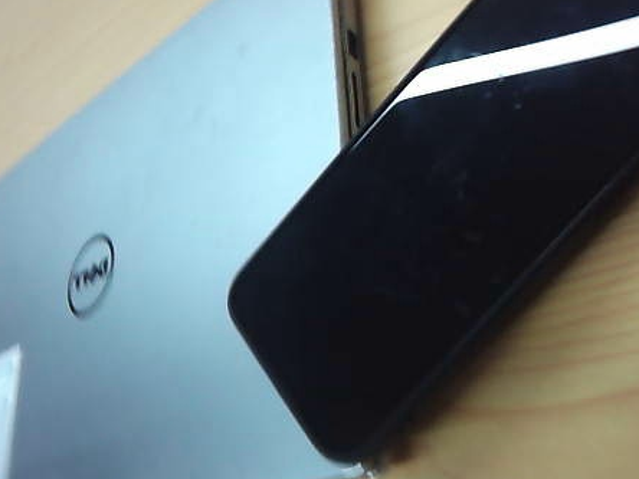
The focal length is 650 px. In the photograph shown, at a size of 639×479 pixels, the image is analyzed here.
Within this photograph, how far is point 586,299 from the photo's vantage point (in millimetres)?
171

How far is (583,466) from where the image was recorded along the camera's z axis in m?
0.16

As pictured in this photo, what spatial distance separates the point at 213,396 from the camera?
9.37 inches

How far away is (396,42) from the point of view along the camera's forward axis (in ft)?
0.85

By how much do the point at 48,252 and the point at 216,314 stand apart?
16.1 centimetres

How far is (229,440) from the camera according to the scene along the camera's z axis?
0.23 meters

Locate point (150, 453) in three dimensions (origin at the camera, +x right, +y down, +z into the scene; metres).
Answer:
(-0.064, 0.082, 0.255)

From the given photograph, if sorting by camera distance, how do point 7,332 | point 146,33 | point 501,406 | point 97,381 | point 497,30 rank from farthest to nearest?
point 146,33, point 7,332, point 97,381, point 497,30, point 501,406

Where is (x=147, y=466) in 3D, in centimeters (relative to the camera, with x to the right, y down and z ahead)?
(-6.5, 8.6, 25.4)

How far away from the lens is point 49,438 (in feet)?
1.02

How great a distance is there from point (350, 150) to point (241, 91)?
9.1 cm

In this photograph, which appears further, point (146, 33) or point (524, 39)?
point (146, 33)

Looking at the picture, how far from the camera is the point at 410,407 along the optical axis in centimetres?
17.3

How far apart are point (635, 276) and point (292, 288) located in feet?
0.33

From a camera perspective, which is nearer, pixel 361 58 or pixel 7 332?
pixel 361 58

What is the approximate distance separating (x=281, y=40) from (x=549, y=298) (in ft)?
0.53

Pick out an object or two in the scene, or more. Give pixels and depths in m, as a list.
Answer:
- laptop (146, 304): 0.287 m

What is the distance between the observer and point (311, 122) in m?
0.25
